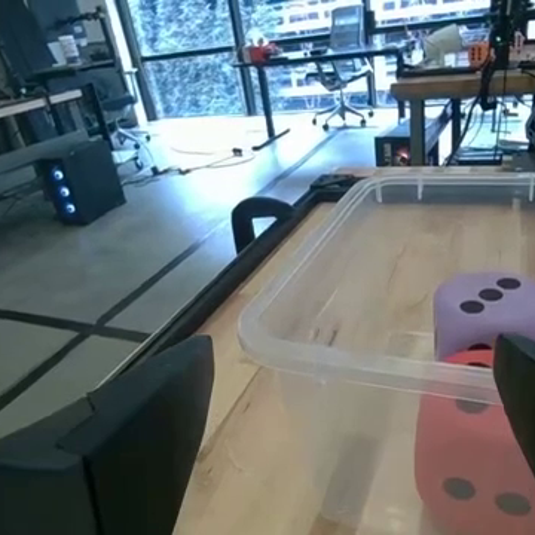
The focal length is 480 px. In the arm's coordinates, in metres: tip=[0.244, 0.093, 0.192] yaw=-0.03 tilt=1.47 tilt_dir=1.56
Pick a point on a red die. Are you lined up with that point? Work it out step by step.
Red die: pixel (477, 485)
Spot straight below the gripper: below the image
Offset right in the image ≈ 0.050 m
Offset up in the image ≈ 0.077 m
Image right, in the arm's axes = (cos(yaw), sin(yaw)) = (cos(-0.03), sin(-0.03)) = (1.000, -0.030)
Image up, in the arm's axes = (-sin(yaw), cos(yaw)) = (0.030, 1.000)
Move = offset right * image right + offset up * image up = 0.050 * (1.000, -0.030) + 0.077 * (0.030, 1.000) = (0.052, 0.075) m
Target = tip + move = (0.244, 0.093) + (0.052, 0.075) = (0.296, 0.168) m
Distance to move = sqrt(0.052^2 + 0.075^2) = 0.091 m
Lined up (within 0.02 m)? 0.091 >= 0.02, so no
